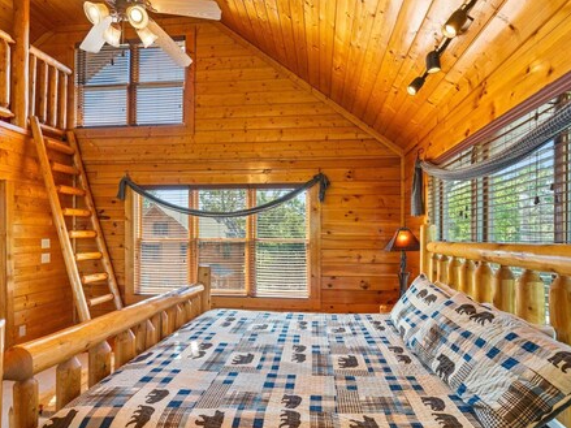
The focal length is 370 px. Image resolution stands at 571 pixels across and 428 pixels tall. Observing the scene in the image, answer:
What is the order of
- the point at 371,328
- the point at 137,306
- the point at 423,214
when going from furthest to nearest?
the point at 423,214
the point at 371,328
the point at 137,306

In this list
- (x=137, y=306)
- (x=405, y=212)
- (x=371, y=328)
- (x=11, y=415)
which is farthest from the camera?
(x=405, y=212)

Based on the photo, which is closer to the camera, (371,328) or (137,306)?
(137,306)

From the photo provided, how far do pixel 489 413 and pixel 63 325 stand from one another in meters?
4.83

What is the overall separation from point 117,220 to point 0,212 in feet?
3.90

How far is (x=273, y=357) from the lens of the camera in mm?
1762

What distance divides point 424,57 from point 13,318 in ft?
14.6

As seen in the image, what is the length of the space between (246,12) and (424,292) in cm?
308

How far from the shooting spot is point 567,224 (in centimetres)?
163

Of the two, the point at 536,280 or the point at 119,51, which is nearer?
the point at 536,280

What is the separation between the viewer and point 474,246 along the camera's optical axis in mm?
2075

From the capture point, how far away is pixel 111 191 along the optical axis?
4.69m

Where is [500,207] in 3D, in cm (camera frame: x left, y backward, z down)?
(-133, -232, -3)

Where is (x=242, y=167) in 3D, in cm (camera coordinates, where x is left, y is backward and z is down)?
(51, -447, -55)

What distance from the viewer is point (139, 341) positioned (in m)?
1.91

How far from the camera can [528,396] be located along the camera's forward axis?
1058mm

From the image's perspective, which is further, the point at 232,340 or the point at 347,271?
the point at 347,271

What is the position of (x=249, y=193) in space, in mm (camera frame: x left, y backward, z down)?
(437, -4467, -239)

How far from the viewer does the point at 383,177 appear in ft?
14.1

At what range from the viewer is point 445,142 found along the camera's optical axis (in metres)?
3.01

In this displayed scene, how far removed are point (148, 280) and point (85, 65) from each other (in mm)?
2906

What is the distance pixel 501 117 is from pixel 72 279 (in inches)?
154

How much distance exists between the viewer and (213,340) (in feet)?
6.58
